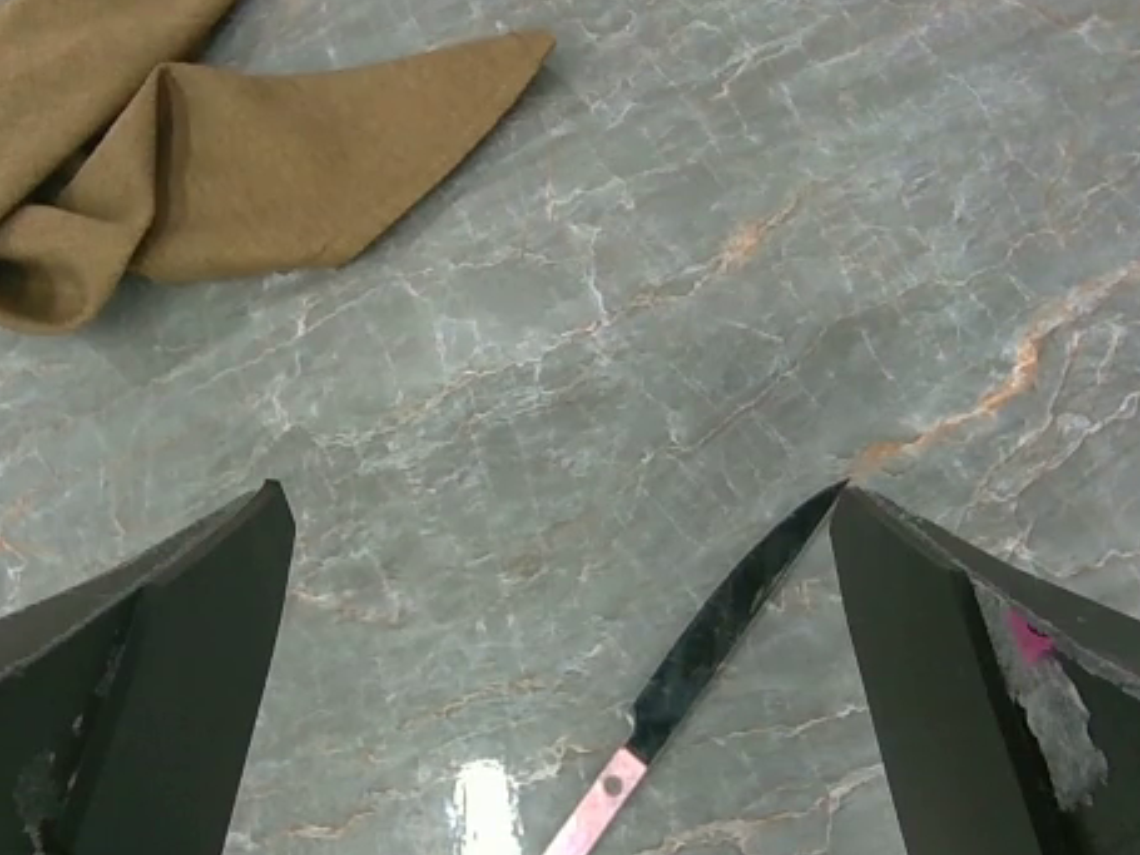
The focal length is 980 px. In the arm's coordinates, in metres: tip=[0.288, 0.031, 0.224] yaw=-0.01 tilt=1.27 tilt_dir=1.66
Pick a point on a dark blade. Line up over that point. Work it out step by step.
Dark blade: pixel (702, 650)
Going straight down, the gripper lands at: (744, 659)
Gap right in the picture ≈ -0.014 m
Gap up in the picture ≈ 0.003 m
Picture right, in the arm's axes = (cos(yaw), sin(yaw)) = (cos(-0.01), sin(-0.01)) = (1.000, -0.010)
Picture up, in the arm's axes = (-sin(yaw), cos(yaw)) = (0.010, 1.000)
Move = gap right · picture right + gap up · picture up = -0.014 · (1.000, -0.010) + 0.003 · (0.010, 1.000) = (-0.014, 0.003) m
New position = tip + move = (0.288, 0.031) + (-0.014, 0.003) = (0.274, 0.034) m
Length of the move = √((-0.014)² + 0.003²) = 0.014 m
Lined up before moving (within 0.02 m)? 0.014 < 0.02, so yes
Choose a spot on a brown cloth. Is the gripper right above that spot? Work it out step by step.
Brown cloth: pixel (78, 156)
Going straight down, the gripper lands at: (744, 659)
Gap right in the picture ≈ -0.291 m
Gap up in the picture ≈ 0.234 m
Picture right, in the arm's axes = (cos(yaw), sin(yaw)) = (cos(-0.01), sin(-0.01)) = (1.000, -0.010)
Picture up, in the arm's axes = (-sin(yaw), cos(yaw)) = (0.010, 1.000)
Move = gap right · picture right + gap up · picture up = -0.291 · (1.000, -0.010) + 0.234 · (0.010, 1.000) = (-0.289, 0.237) m
New position = tip + move = (0.288, 0.031) + (-0.289, 0.237) = (-0.001, 0.268) m
Length of the move = √((-0.289)² + 0.237²) = 0.374 m
Lined up (within 0.02 m)? 0.374 ≥ 0.02, so no
